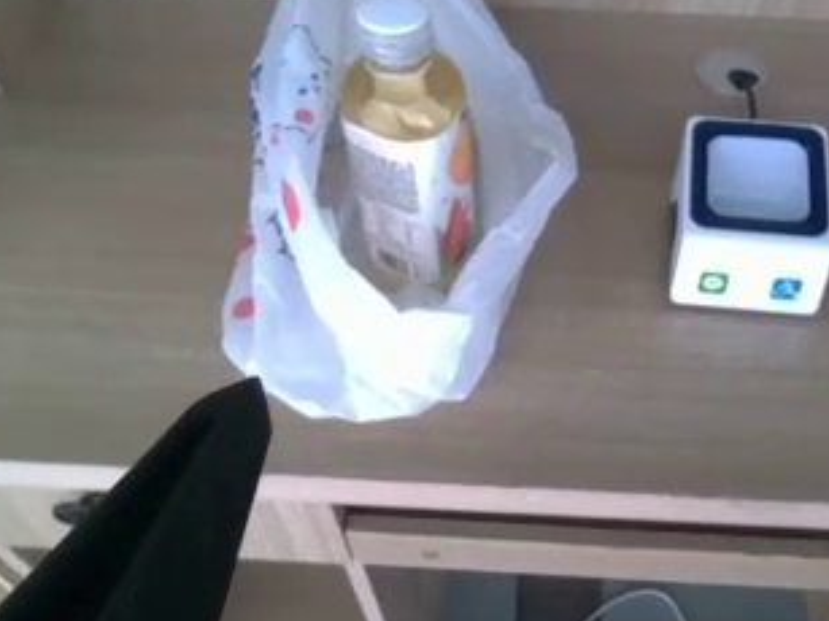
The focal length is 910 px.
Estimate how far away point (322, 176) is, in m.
0.576
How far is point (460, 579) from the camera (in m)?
1.255
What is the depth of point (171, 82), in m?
0.716
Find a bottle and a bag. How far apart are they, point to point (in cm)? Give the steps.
Bottle: pixel (403, 87), depth ≈ 47.3 cm
Bag: pixel (355, 357), depth ≈ 48.1 cm
Gap across the image ≈ 14.4 cm
Depth gap = 48.1 - 47.3 = 0.8 cm
Straight-line distance = √(gap across the image² + depth gap²) = √(14.4² + 0.8²) = 14.4 cm
